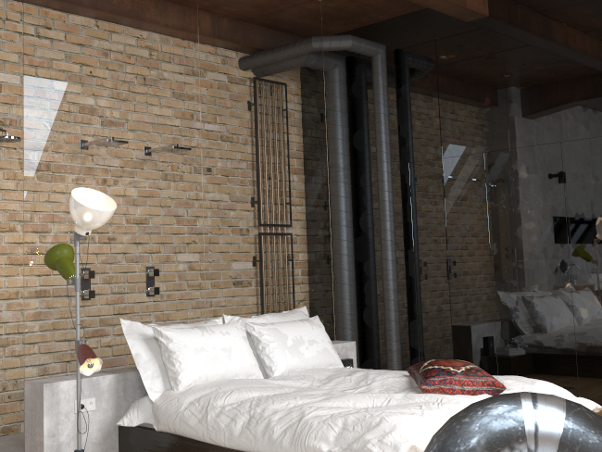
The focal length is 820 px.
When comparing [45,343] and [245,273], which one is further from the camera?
[245,273]

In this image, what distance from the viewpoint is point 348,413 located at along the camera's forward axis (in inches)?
157

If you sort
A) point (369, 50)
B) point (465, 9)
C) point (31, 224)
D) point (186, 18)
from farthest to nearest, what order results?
point (369, 50)
point (465, 9)
point (186, 18)
point (31, 224)

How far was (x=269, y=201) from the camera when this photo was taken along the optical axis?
6.33 metres

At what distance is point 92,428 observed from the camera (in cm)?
478

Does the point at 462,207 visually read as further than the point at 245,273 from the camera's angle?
Yes

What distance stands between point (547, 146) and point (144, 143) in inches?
125

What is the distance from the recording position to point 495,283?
6.85 m

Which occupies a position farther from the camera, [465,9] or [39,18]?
[465,9]

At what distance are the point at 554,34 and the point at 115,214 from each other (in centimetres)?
373

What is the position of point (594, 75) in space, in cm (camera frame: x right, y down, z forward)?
(222, -115, 632)

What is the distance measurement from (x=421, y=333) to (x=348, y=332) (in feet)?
2.20

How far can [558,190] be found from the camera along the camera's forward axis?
6.50m

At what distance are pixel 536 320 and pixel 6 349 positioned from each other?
4026 millimetres

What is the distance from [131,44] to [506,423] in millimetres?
4715

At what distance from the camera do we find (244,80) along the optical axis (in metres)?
6.20

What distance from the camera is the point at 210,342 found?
5.02 m

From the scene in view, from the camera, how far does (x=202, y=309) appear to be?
5745 mm

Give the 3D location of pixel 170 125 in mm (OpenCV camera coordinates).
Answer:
(-902, -696, 5628)

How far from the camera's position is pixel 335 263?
25.0 ft

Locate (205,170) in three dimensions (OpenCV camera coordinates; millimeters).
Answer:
(-687, -395, 5842)

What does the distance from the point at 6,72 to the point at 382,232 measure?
11.2 ft

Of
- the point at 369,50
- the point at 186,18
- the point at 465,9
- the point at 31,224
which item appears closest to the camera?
the point at 31,224
